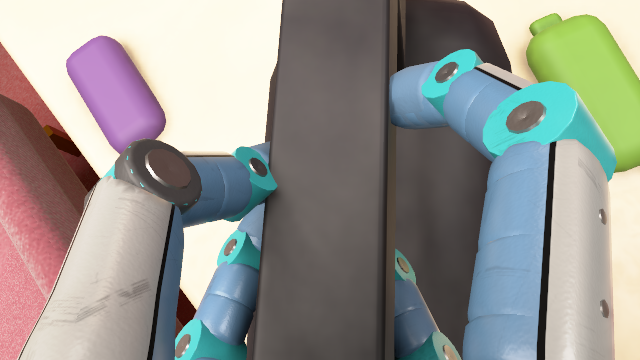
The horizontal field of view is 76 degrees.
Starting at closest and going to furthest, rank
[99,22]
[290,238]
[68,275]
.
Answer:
1. [68,275]
2. [290,238]
3. [99,22]

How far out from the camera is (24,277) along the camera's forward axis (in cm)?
101.4

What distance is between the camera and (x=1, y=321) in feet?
3.261

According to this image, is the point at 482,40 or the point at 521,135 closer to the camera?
the point at 521,135

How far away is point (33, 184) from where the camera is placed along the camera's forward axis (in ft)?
3.040

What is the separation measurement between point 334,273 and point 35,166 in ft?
3.753

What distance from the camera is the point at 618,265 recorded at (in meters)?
0.505

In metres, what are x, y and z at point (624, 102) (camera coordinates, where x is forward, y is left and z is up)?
(0.519, -0.385, 0.098)

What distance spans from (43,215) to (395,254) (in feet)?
3.155

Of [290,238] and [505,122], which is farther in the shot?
[290,238]

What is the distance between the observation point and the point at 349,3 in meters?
0.108

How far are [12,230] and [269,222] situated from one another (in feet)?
3.202

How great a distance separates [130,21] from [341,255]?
81.4 cm

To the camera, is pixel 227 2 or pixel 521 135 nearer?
pixel 521 135

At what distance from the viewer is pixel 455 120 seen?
0.082 m

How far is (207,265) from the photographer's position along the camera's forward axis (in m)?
0.605

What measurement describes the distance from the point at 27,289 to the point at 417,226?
1.138 meters

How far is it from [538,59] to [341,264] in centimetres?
58.5

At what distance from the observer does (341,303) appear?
3.54 inches

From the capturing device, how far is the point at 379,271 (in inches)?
3.53

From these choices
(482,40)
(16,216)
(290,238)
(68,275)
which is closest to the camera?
(68,275)

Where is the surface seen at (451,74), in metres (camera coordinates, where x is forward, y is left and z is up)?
(0.086, -0.028, 0.022)

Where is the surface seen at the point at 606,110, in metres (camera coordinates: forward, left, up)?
(0.520, -0.363, 0.088)
